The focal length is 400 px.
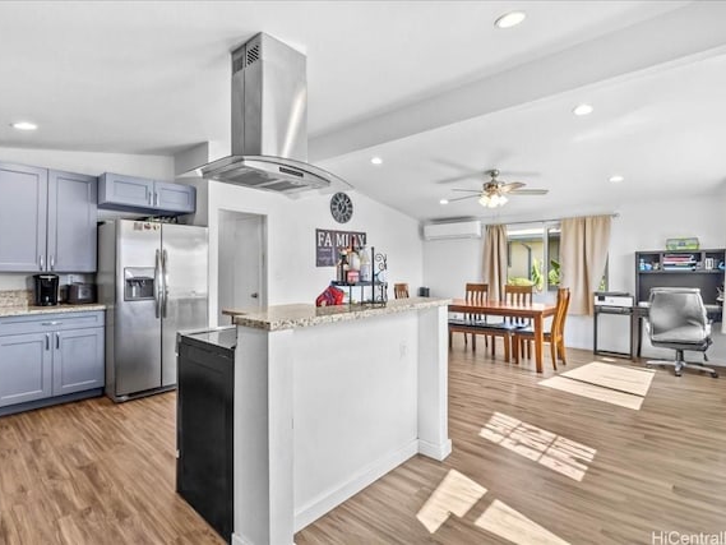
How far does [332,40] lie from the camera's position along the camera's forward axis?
225 cm

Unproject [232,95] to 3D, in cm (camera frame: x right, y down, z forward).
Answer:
(-80, -109, 242)

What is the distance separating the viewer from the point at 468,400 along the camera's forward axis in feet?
12.4

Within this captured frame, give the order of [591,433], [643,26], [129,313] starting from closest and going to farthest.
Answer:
[643,26]
[591,433]
[129,313]

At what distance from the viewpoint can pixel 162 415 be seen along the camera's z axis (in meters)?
3.34

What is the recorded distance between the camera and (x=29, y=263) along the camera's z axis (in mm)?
3475

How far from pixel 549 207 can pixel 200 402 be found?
5908 millimetres

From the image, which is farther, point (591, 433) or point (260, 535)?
point (591, 433)

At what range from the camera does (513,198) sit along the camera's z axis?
6.09m

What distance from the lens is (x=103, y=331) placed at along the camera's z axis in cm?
379

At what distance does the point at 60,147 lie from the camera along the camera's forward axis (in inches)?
147

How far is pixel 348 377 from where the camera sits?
2211 millimetres

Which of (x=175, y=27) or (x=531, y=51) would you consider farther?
(x=531, y=51)

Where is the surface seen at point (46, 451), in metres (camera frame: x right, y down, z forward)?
(-2.14, 1.21, 2.63)

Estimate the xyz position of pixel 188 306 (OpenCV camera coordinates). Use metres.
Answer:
(-1.82, 0.36, 4.09)

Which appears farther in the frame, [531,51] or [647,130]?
[647,130]

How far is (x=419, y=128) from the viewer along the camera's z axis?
11.0ft

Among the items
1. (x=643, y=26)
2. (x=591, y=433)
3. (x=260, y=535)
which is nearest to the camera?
(x=260, y=535)

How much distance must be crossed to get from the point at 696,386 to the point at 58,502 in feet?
18.3

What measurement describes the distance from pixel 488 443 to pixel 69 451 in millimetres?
2876

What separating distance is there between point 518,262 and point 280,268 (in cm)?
415

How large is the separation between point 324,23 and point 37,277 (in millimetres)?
3526

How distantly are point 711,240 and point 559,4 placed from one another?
479 centimetres
